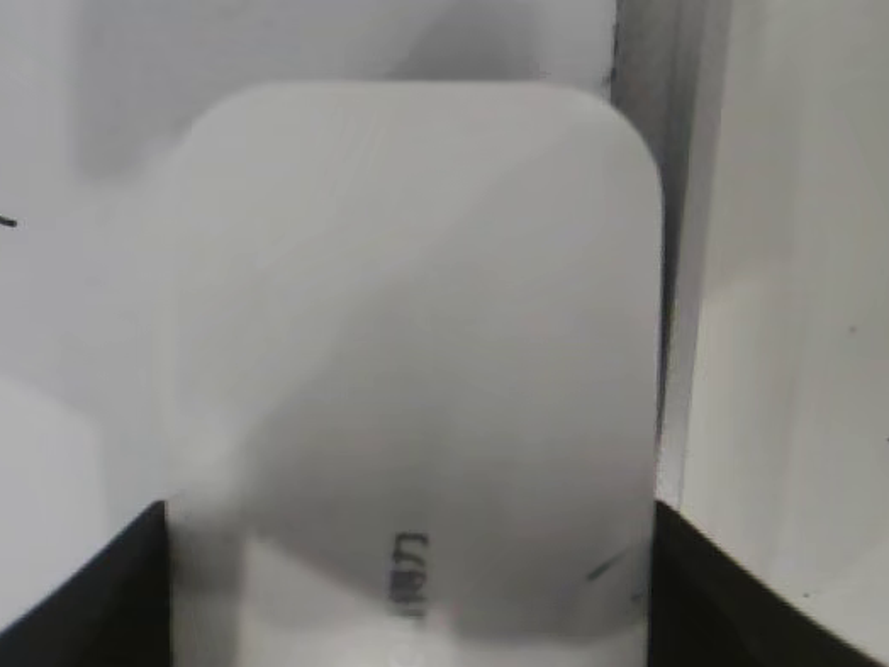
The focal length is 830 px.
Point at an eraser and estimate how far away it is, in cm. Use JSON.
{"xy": [411, 338], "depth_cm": 10.2}
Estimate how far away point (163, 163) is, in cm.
15.0
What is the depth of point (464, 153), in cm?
9.8
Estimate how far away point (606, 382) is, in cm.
10.2
